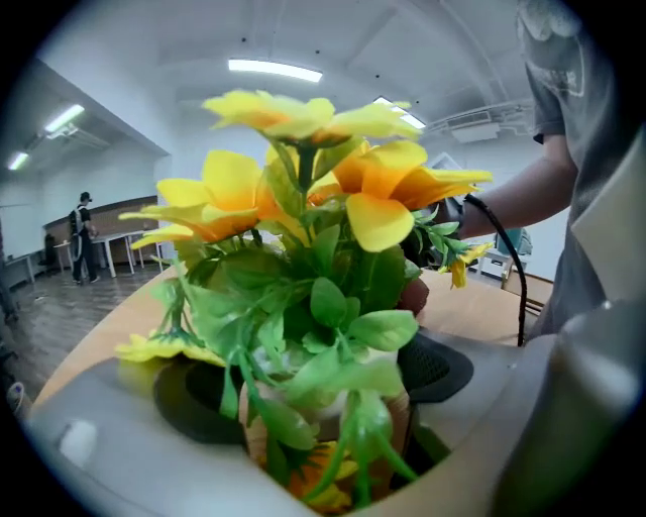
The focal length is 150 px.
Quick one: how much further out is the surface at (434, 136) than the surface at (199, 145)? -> 0.79 meters
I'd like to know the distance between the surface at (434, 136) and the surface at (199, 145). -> 5.34 meters
